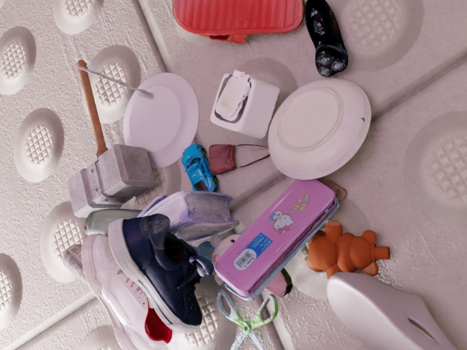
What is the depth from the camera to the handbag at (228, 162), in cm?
109.0
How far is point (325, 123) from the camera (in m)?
0.966
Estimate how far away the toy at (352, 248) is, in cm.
94.7
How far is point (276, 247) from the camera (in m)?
0.914
